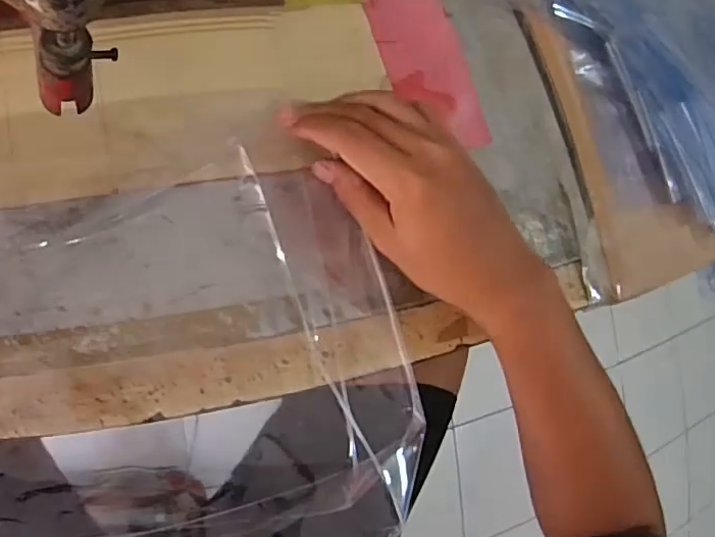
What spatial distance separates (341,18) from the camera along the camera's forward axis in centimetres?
41.8

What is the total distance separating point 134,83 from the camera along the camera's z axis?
34.5 cm

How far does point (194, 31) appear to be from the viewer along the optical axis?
372 mm

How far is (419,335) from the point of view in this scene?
1.311 feet

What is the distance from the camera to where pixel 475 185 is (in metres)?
0.348

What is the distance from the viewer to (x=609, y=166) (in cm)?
49.9

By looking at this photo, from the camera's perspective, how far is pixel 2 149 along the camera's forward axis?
302mm

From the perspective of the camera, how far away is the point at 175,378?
1.079 feet

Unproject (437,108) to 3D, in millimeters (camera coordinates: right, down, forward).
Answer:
(59, -107, 429)

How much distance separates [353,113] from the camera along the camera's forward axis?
349 millimetres
